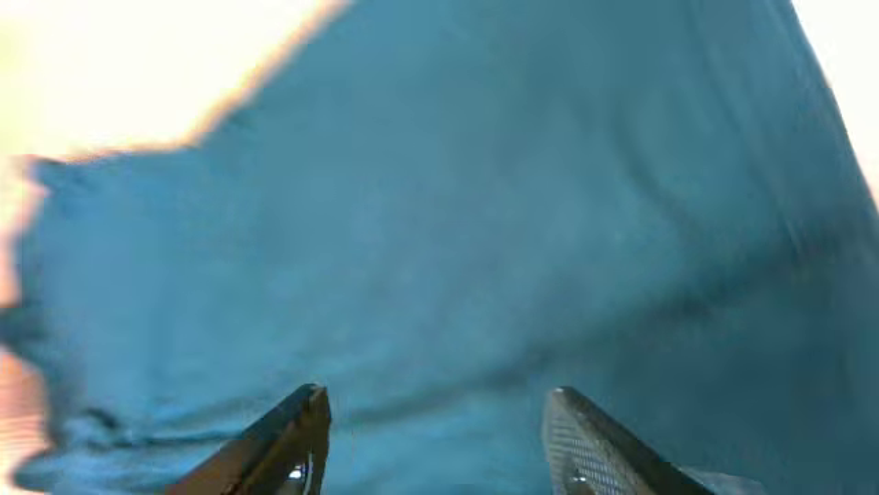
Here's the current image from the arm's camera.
**Question:** Alignment to the navy cloth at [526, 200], two components please: lateral and vertical. In inches, please.
**Answer:** Right 1.5 inches / up 0.5 inches

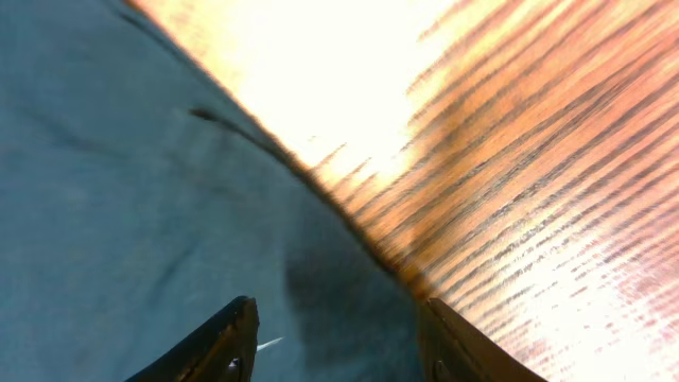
**Question:** Alignment to the navy cloth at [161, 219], two components please: lateral and vertical. In inches, please.
**Answer:** Left 2.6 inches / up 0.3 inches

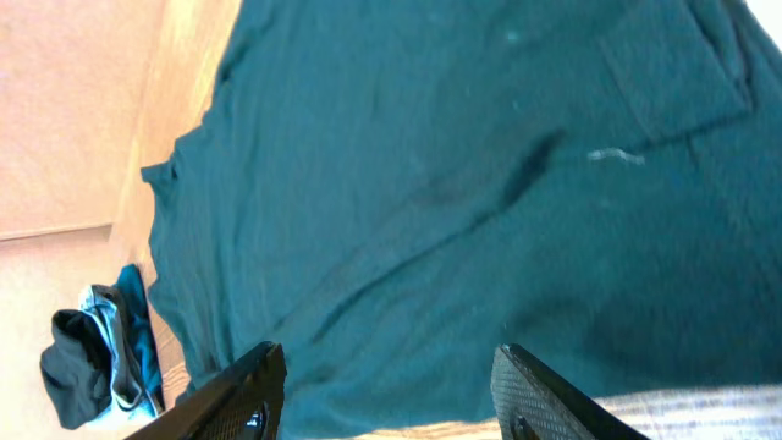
**Question:** Alignment to the cloth at [471, 176], two components please: lateral and vertical. In inches, please.
**Answer:** Right 1.4 inches / up 0.7 inches

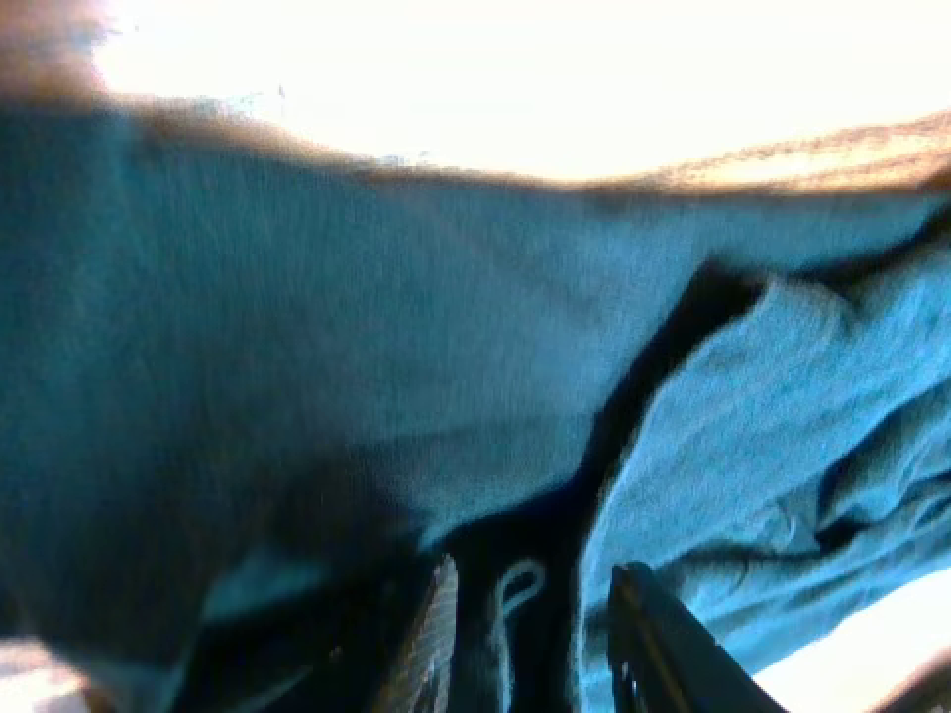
**Question:** Alignment to the dark garment at [278, 375], two components please: lateral and vertical. In inches, please.
**Answer:** Left 1.6 inches / up 1.0 inches

